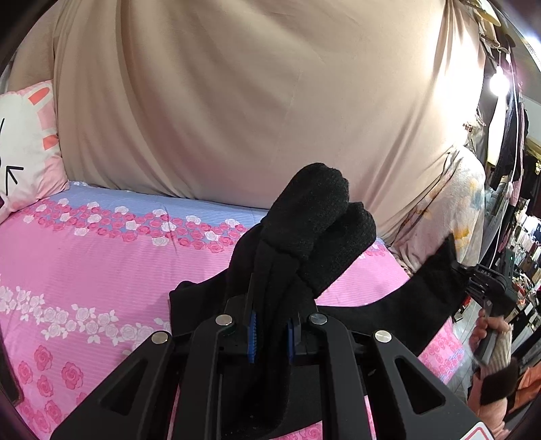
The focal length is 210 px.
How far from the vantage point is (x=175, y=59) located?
0.28m

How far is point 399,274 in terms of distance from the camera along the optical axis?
2.010 ft

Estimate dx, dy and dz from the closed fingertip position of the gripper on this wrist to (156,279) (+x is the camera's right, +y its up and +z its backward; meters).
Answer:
(-0.183, -0.049, -0.168)

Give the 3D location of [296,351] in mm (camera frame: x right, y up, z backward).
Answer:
(10, -45, -66)

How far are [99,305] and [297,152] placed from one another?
1.628 feet

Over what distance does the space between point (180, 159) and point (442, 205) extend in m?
0.87

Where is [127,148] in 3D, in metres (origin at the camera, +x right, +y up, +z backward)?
(-0.337, 0.188, -0.391)

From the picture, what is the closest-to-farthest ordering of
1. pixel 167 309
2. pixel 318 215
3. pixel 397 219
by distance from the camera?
pixel 318 215 → pixel 167 309 → pixel 397 219

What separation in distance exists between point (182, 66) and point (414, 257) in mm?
948

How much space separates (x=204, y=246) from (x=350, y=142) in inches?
17.33

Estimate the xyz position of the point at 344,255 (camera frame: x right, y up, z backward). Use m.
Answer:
(0.036, -0.013, -0.095)

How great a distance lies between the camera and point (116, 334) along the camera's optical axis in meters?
0.19

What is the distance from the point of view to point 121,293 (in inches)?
9.69

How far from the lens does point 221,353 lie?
0.212 ft

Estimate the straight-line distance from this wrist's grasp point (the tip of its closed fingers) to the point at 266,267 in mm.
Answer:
37

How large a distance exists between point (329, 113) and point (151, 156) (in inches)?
17.00

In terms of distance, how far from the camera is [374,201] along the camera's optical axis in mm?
663

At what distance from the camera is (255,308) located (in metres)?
0.09

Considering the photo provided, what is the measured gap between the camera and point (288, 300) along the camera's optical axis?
0.09 meters

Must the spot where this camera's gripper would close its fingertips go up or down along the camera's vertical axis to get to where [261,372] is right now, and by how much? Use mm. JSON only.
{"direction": "down", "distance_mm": 38}

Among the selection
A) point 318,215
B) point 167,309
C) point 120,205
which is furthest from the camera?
point 120,205

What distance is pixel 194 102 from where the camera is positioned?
34.8 cm

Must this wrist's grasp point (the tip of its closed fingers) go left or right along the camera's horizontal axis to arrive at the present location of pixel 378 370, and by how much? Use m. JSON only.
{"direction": "right", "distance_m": 0.037}

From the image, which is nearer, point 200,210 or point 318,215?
point 318,215

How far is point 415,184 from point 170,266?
818mm

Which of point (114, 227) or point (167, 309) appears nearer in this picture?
point (167, 309)

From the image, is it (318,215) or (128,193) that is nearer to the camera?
(318,215)
